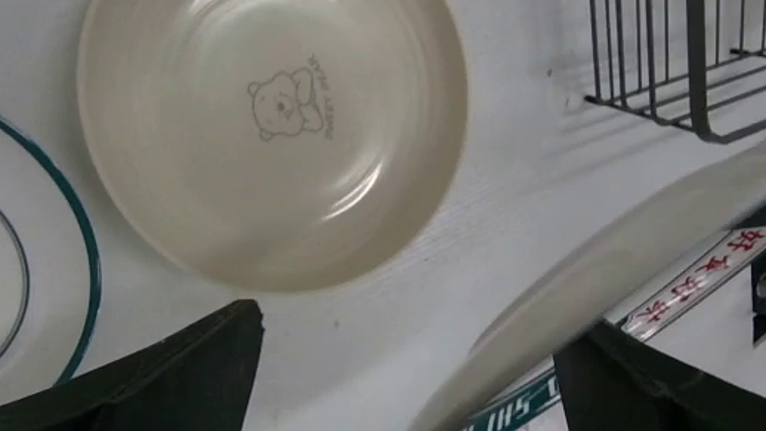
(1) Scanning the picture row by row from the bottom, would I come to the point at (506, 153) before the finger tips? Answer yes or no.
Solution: no
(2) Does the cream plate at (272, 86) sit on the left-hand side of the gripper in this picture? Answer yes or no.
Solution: yes
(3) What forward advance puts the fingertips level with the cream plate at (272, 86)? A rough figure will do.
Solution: 0.17 m
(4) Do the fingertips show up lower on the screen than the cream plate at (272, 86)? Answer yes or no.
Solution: yes
